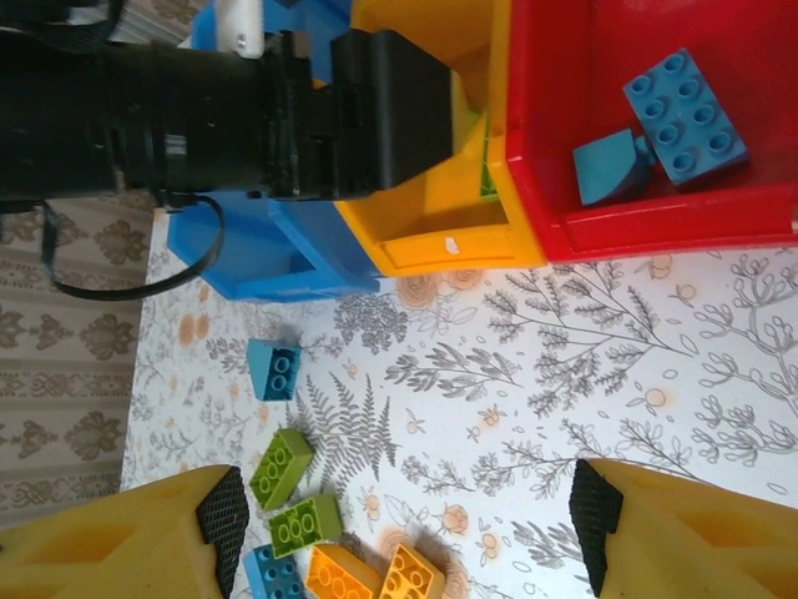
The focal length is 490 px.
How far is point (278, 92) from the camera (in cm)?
18.0
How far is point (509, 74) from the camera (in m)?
0.233
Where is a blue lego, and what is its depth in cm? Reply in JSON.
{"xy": [696, 142], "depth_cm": 22.4}
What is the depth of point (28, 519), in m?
0.628
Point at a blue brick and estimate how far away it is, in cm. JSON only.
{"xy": [272, 362], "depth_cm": 41.7}
